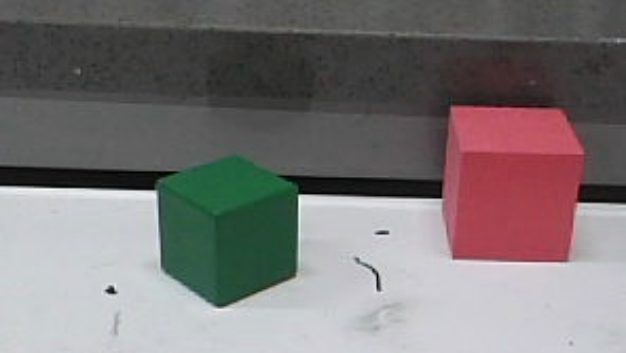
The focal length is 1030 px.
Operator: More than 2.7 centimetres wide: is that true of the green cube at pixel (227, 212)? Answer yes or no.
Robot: Yes.
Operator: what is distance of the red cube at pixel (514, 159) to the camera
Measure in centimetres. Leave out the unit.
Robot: 49.8
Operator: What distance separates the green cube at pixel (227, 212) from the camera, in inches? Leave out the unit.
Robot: 18.0
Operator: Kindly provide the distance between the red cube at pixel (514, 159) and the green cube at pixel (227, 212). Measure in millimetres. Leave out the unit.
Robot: 142
